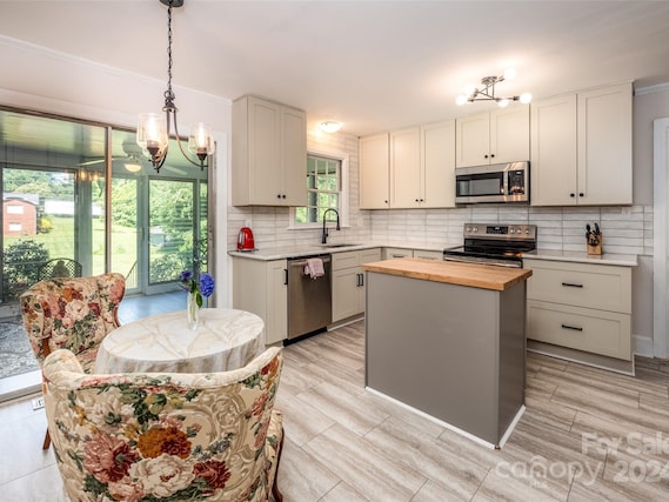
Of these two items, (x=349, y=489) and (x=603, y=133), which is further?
(x=603, y=133)

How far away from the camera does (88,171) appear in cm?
283

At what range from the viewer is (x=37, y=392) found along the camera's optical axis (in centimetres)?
257

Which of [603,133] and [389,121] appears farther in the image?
[389,121]

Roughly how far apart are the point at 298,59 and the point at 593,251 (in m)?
3.17

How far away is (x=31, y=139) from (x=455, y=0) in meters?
3.05

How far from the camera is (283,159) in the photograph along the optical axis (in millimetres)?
3785

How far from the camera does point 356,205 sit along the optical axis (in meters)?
5.21

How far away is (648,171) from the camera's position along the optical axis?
3314mm

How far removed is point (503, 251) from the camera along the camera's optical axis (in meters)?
3.85

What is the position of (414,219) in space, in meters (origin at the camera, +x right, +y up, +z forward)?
(1.12, 0.45, 4.98)

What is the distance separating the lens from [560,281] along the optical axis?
3.27 m

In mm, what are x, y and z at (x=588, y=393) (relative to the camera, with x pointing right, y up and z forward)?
(1880, -1054, 2647)

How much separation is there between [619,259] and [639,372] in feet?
3.15

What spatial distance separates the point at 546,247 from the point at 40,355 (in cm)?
441

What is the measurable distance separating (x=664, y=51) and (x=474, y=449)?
3121 mm

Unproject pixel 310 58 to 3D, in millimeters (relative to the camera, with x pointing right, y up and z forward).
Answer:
(-183, 1484, 2697)

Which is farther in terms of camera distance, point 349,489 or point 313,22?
point 313,22

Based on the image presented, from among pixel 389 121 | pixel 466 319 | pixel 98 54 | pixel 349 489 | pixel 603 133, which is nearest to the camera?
pixel 349 489

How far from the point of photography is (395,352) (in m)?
2.43

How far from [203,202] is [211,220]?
0.64ft

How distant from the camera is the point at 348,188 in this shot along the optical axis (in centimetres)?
508

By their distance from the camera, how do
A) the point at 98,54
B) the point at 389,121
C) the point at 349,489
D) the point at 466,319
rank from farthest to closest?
the point at 389,121
the point at 98,54
the point at 466,319
the point at 349,489
